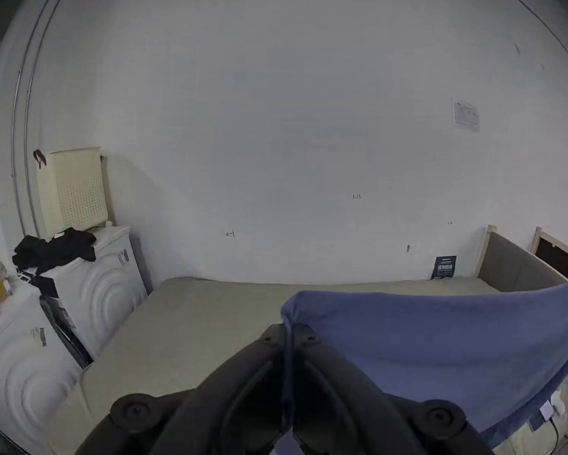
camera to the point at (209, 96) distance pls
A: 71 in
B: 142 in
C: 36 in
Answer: C: 36 in
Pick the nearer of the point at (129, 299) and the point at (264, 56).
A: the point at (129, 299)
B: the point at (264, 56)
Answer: B: the point at (264, 56)
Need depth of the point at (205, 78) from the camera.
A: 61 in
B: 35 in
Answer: B: 35 in
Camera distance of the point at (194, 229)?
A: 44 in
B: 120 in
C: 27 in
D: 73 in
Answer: A: 44 in
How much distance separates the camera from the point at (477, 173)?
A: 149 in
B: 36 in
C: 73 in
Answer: B: 36 in
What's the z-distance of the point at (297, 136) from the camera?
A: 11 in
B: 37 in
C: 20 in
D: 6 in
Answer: B: 37 in
